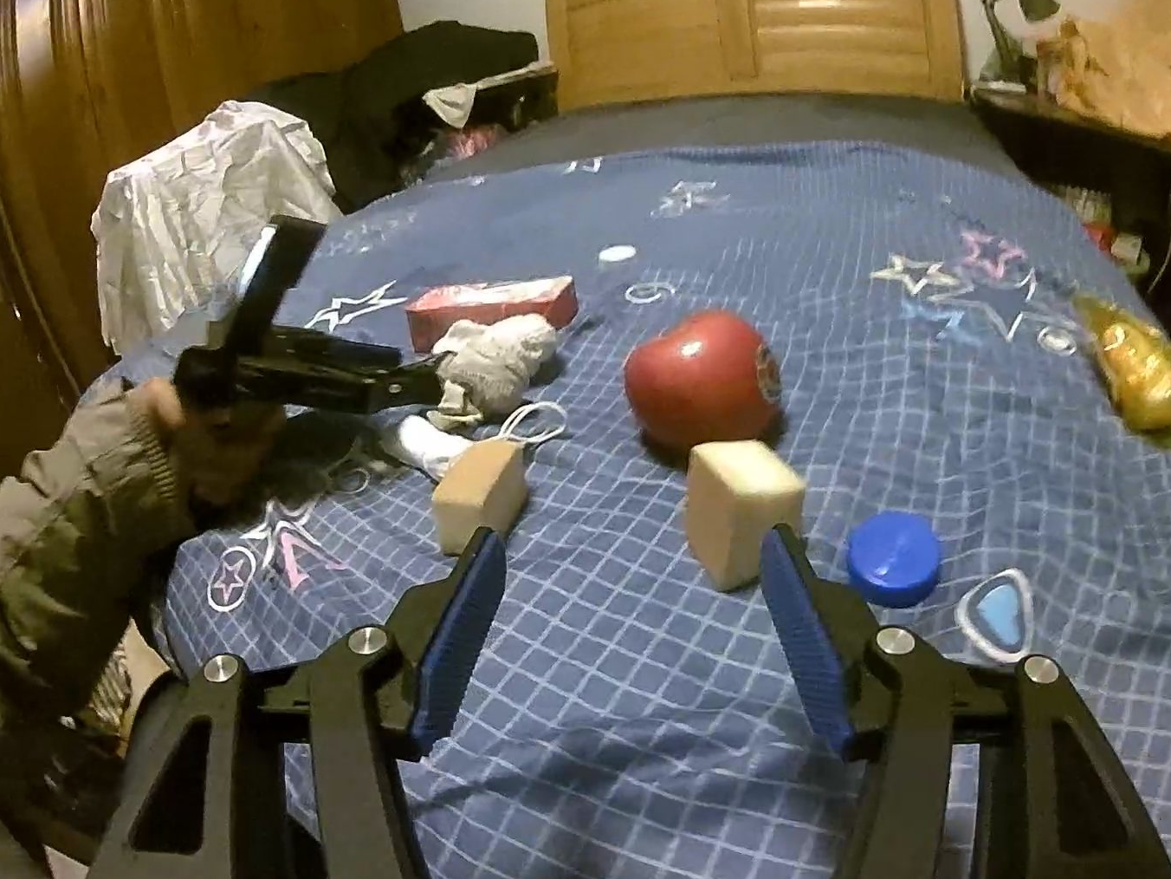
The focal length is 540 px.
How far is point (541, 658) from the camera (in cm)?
18.7
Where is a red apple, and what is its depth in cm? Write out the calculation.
Pixel: (703, 380)
Opposite edges: (629, 404), (777, 363)
Apparent size = sqrt((777 - 629)^2 + (404 - 363)^2) = 154 px
Real size ≈ 7.6 cm
Distance = focal length * real size / apparent size = 540 * 7.6 / 154 = 26.6 cm
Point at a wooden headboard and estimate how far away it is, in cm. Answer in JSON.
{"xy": [755, 25], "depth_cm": 143.9}
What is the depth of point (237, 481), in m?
0.261
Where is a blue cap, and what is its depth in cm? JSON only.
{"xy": [894, 558], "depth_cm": 18.4}
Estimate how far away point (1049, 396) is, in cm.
24.0
